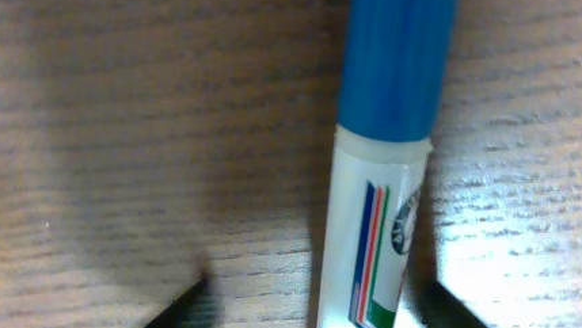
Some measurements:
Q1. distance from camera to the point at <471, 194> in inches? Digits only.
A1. 3.2

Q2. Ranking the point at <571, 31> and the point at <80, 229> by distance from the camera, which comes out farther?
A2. point at <80, 229>

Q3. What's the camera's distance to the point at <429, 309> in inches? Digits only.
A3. 3.3

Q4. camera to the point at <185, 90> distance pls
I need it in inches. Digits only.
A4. 3.0

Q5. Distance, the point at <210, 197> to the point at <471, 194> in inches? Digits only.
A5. 2.0

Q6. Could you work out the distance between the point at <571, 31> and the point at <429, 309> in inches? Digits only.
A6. 2.2

